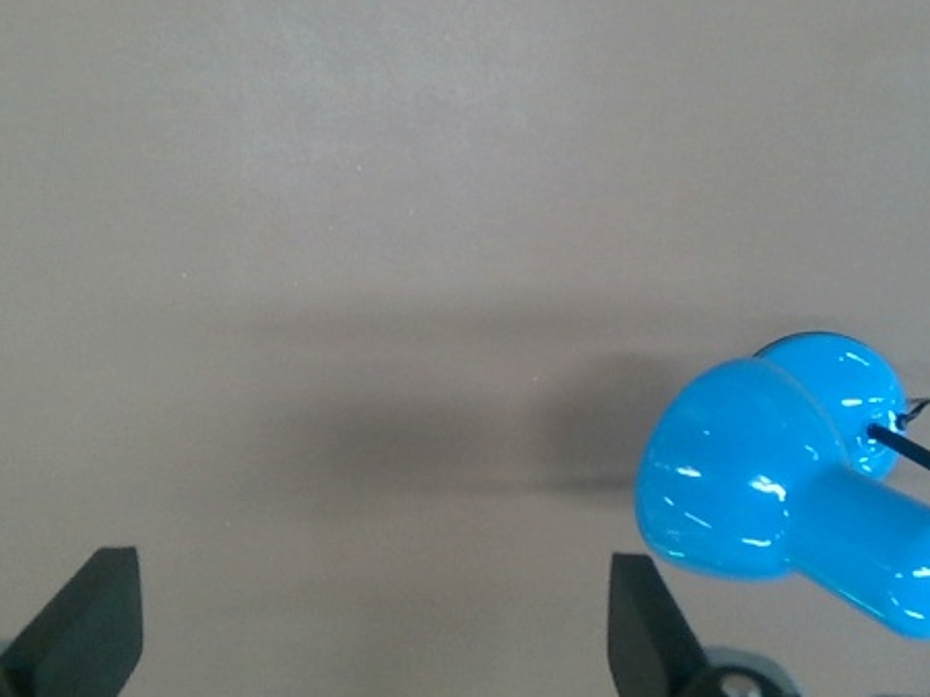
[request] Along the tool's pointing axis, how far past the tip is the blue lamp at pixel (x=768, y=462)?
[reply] Approx. 194 millimetres.
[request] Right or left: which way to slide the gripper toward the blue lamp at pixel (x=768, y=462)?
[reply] Right, I think.
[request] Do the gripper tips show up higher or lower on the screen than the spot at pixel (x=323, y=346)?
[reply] In the photo, the gripper tips appear lower than the spot at pixel (x=323, y=346).
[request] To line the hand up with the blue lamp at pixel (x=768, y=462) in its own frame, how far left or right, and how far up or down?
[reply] You'd move 164 millimetres right and 46 millimetres down.
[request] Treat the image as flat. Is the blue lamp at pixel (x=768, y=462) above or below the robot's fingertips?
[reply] The blue lamp at pixel (x=768, y=462) appears above the robot's fingertips in the image.
